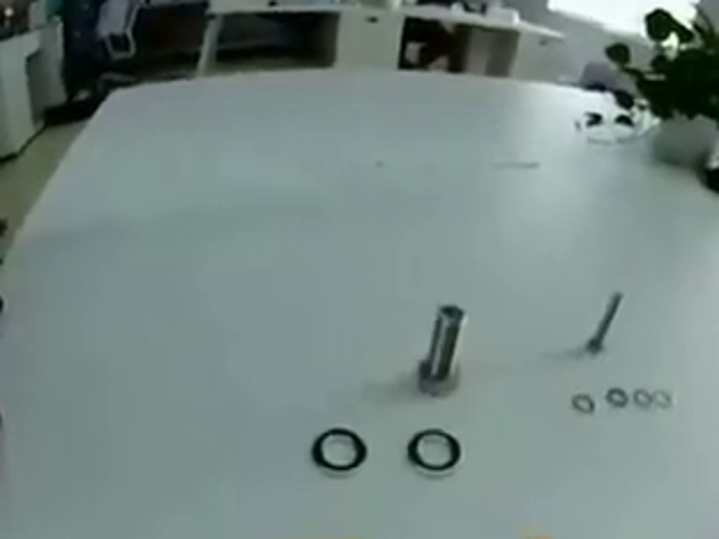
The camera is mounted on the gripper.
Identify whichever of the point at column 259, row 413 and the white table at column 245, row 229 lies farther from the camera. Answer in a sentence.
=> Ranking the point at column 259, row 413 and the white table at column 245, row 229 by depth, the farther comes out as the white table at column 245, row 229.
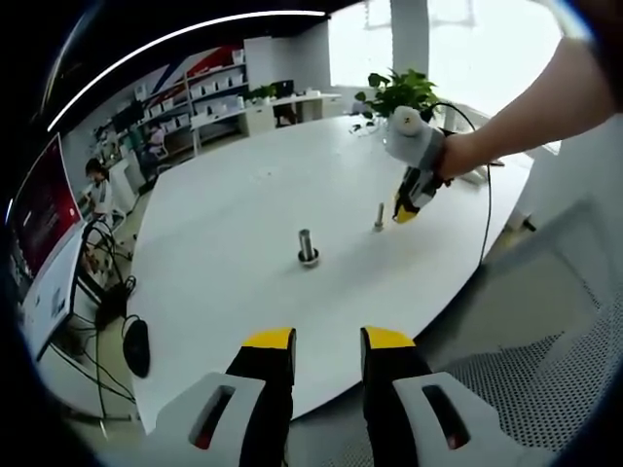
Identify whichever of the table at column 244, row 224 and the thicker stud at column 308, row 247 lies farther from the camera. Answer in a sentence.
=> Ranking the table at column 244, row 224 and the thicker stud at column 308, row 247 by depth, the farther comes out as the table.
